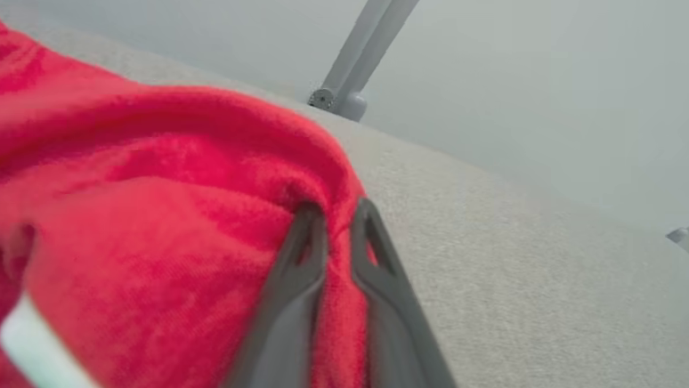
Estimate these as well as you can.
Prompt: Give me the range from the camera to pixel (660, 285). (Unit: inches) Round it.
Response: Looks like 17 in.

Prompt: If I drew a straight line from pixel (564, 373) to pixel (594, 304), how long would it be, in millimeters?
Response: The distance is about 98 mm.

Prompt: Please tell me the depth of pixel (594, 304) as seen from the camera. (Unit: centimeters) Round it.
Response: About 34 cm from the camera.

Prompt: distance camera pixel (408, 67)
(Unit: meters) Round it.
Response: Estimated at 0.69 m.

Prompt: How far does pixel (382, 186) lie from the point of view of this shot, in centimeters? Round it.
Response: Close to 31 cm.

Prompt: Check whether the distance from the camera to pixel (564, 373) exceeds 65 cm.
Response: No.

